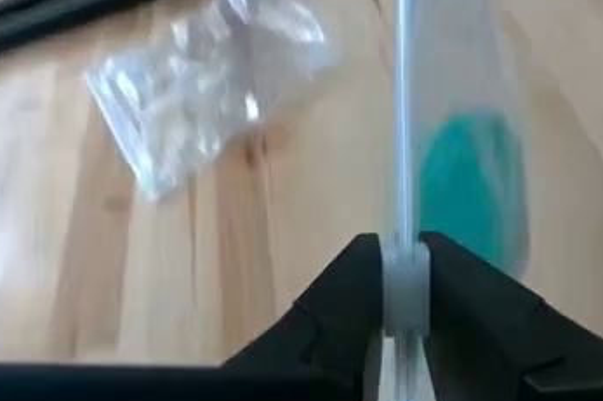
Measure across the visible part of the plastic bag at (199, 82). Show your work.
Physical size ≈ 16.6 cm
Edge pixels: (115, 139), (307, 10)
Apparent size = √((307 − 115)² + (139 − 10)²) = 231 px
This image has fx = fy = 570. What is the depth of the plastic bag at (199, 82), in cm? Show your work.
Distance from the camera = focal length × physical size ÷ apparent size = 570 × 16.6 ÷ 231 = 41.0 cm
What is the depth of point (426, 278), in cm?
9.1
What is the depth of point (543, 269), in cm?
25.6
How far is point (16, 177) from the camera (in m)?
0.40
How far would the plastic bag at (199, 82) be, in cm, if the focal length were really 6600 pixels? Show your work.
Distance from the camera = focal length × physical size ÷ apparent size = 6600 × 16.6 ÷ 231 = 474.3 cm
